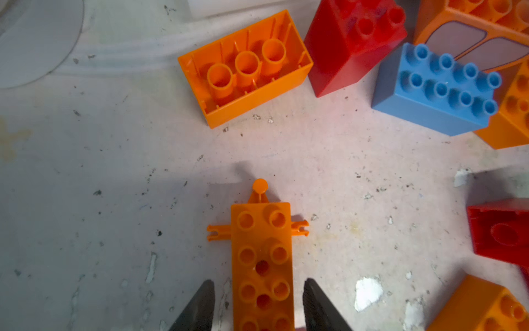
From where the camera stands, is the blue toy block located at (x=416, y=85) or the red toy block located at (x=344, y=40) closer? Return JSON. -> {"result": "red toy block"}
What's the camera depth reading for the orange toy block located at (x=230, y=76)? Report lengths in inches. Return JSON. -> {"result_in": 3.8}
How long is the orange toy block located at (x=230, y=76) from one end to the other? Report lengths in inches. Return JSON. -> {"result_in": 2.5}
